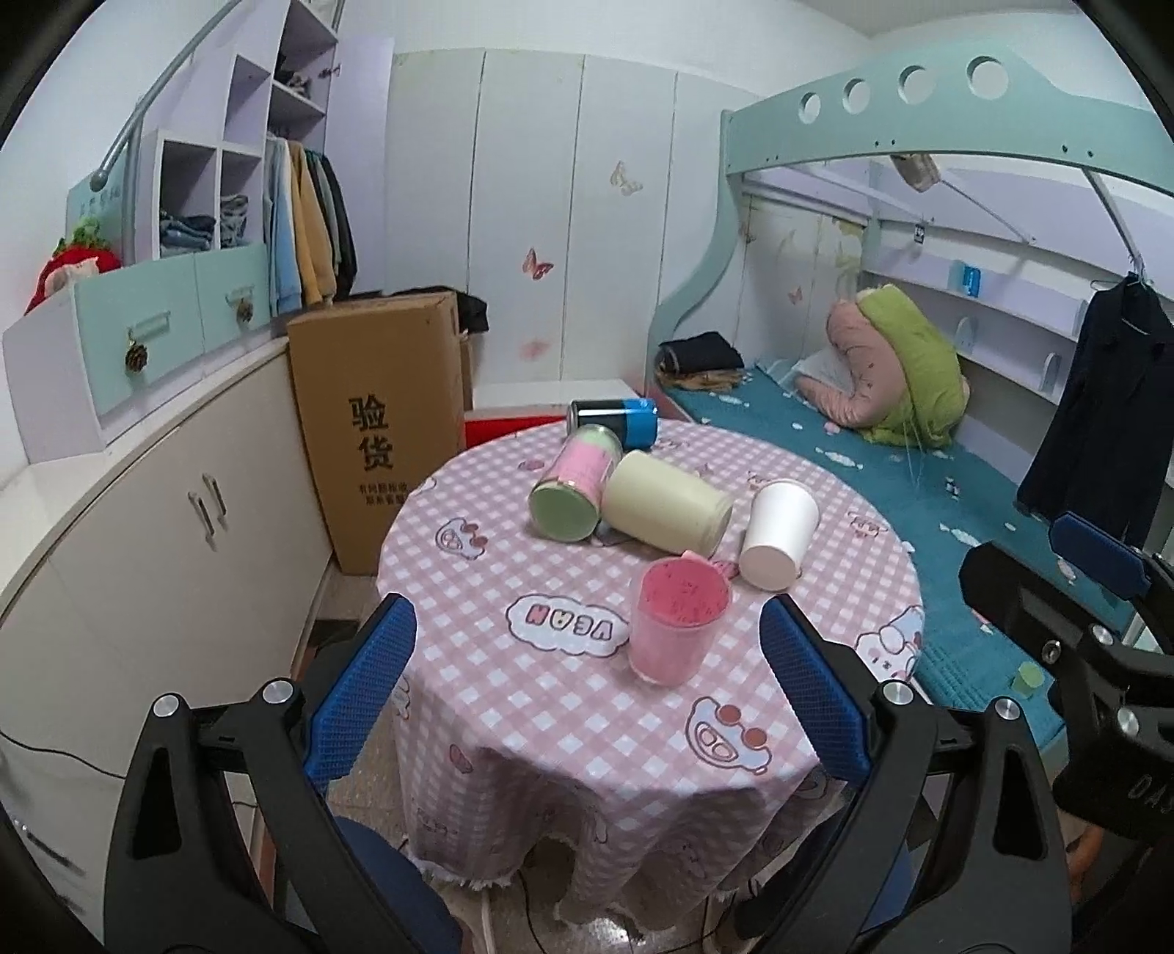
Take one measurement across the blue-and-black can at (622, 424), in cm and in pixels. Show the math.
Real span ≈ 11.6 cm
Edge pixels: (567, 424), (657, 424)
Apparent span = 657 - 567 = 90 px
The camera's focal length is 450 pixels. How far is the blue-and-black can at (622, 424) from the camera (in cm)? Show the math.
Distance from the camera = focal length * real span / apparent span = 450 * 11.6 / 90 = 58.0 cm
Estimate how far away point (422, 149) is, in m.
1.315
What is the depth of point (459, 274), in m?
1.600
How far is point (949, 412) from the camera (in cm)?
126.4
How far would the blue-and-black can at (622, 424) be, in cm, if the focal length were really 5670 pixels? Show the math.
Distance from the camera = focal length * real span / apparent span = 5670 * 11.6 / 90 = 730.8 cm
